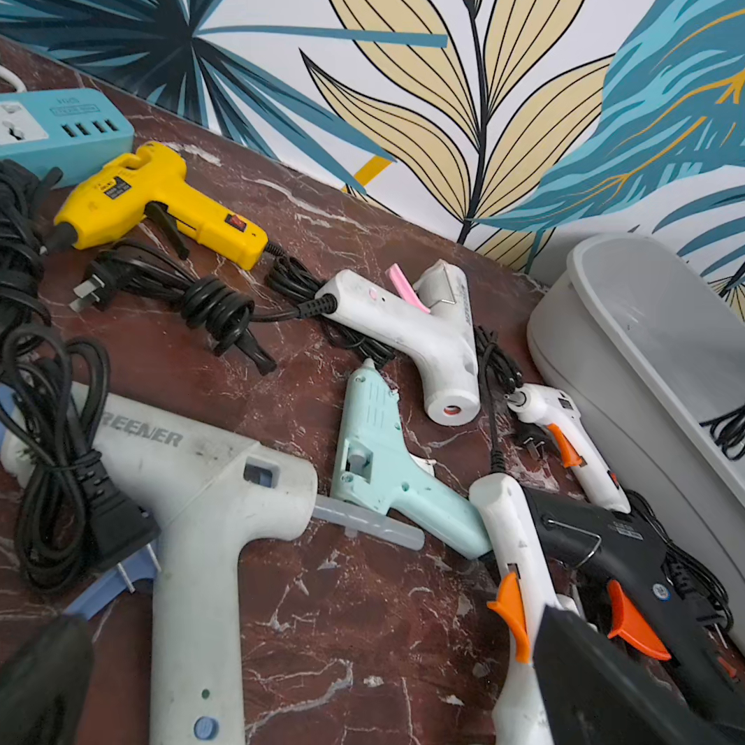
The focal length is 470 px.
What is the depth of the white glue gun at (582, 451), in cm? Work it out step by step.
Physical size ≈ 12.8 cm
Opposite edges: (523, 384), (629, 505)
Apparent size = √((629 - 523)² + (505 - 384)²) = 161 px
Depth = focal length × physical size / apparent size = 470 × 12.8 / 161 = 37.4 cm
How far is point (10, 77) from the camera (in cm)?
33.6
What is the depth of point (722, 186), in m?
0.54
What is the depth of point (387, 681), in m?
0.24
